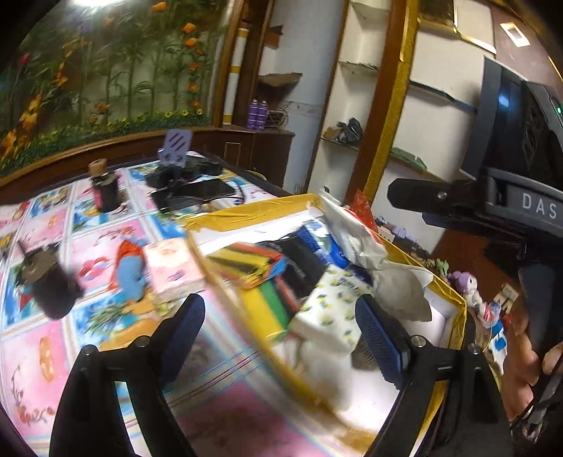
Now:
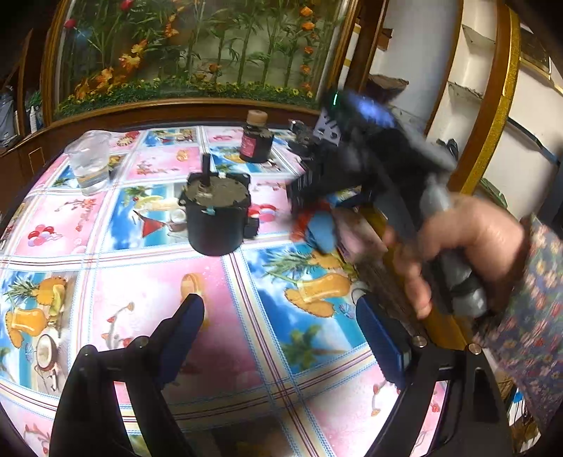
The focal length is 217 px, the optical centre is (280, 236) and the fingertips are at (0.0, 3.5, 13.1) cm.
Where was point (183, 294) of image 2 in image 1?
[40, 356]
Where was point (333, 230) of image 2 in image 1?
[141, 272]
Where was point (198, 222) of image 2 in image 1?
[37, 294]
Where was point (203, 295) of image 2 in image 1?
[49, 355]
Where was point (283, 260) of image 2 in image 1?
[101, 313]
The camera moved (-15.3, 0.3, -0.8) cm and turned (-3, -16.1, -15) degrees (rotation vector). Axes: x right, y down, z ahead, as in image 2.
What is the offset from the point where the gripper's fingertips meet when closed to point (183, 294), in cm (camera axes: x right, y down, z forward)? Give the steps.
Same point in image 1: (40, 356)
Lens distortion: too large to triangulate
Depth by eye ~ 16.4 cm
Right of the camera ~ -8.1 cm
Down from the camera ~ 4.9 cm
Offset = (right, down, depth) - fingertips = (-8.1, 4.9, 16.4) - (0.0, 3.5, 13.1) = (-8.1, 1.4, 3.3) cm
If I closed now, would that point be between the fingertips? no
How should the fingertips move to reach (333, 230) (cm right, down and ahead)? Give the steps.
Same point in image 1: (141, 272)
Lens distortion: too large to triangulate
Depth by eye ~ 23.8 cm
Right of the camera ~ 6.0 cm
Down from the camera ~ -0.7 cm
Offset = (right, down, depth) - fingertips = (6.0, -0.7, 23.8) - (0.0, 3.5, 13.1) = (6.0, -4.2, 10.7) cm
If I closed now, would that point be between the fingertips? no
